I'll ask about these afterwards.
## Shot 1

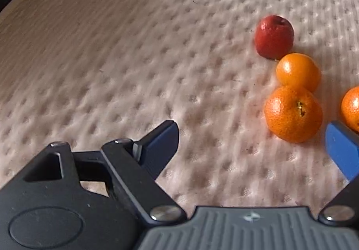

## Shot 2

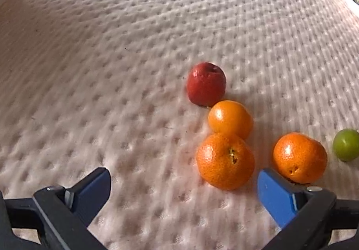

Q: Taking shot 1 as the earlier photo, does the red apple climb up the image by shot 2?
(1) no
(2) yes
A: 1
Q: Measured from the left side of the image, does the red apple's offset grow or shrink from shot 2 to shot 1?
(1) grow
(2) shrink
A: 1
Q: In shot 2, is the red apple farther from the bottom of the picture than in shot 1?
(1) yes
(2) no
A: 2
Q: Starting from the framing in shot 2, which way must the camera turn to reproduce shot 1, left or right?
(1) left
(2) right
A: 1
